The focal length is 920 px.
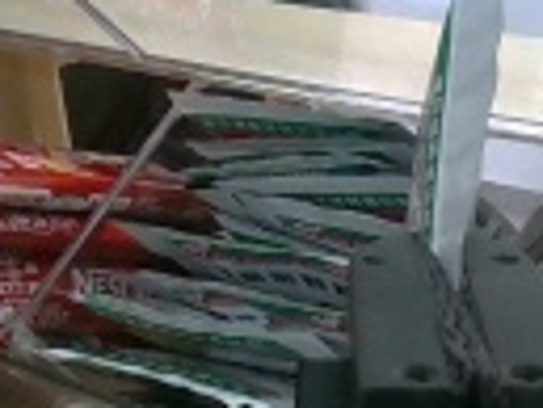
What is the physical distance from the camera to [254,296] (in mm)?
223

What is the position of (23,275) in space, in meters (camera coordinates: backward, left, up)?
(-0.227, 0.059, -0.018)

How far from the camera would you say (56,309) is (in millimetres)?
231

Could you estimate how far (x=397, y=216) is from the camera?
0.761ft

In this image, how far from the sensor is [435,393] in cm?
7.7

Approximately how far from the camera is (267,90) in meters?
0.24

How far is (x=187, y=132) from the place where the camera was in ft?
0.85

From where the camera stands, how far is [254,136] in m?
0.25

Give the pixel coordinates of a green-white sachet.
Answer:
[460, 111]

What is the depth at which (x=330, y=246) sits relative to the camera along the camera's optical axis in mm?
229

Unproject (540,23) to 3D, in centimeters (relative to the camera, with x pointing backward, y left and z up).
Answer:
(-14.8, -4.4, 3.0)
